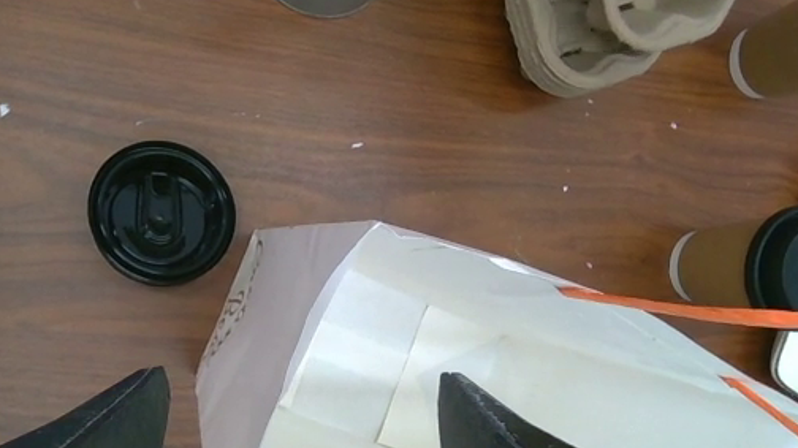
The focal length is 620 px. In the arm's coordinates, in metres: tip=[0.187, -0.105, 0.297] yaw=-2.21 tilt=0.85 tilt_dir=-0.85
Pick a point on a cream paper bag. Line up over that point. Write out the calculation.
Cream paper bag: at (344, 323)
Going straight down, the gripper lands at: (220, 312)
Gap right in the image: about 0.088 m
Gap up in the image: about -0.009 m
Image right, in the arm's axes = (cos(yaw), sin(yaw)) = (cos(-2.21), sin(-2.21)) = (-0.597, -0.803)
Image up, in the arm's axes = (-sin(yaw), cos(yaw)) = (0.803, -0.597)
Move = gap right * image right + gap up * image up = 0.088 * (-0.597, -0.803) + (-0.009) * (0.803, -0.597) = (-0.060, -0.065) m
Target = tip + move = (0.187, -0.105) + (-0.060, -0.065) = (0.127, -0.170) m
Distance to move = sqrt((-0.060)^2 + (-0.065)^2) = 0.088 m
Lined up to begin with (within 0.02 m)? 0.088 >= 0.02, so no
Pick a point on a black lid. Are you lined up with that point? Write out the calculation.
Black lid: at (160, 201)
Going straight down, the gripper lands at: (220, 312)
Gap right in the image: about -0.039 m
Gap up in the image: about 0.072 m
Image right, in the arm's axes = (cos(yaw), sin(yaw)) = (cos(-2.21), sin(-2.21)) = (-0.597, -0.803)
Image up, in the arm's axes = (-sin(yaw), cos(yaw)) = (0.803, -0.597)
Move = gap right * image right + gap up * image up = -0.039 * (-0.597, -0.803) + 0.072 * (0.803, -0.597) = (0.081, -0.012) m
Target = tip + move = (0.187, -0.105) + (0.081, -0.012) = (0.268, -0.117) m
Distance to move = sqrt(0.081^2 + (-0.012)^2) = 0.082 m
Lined up (within 0.02 m)? 0.082 >= 0.02, so no
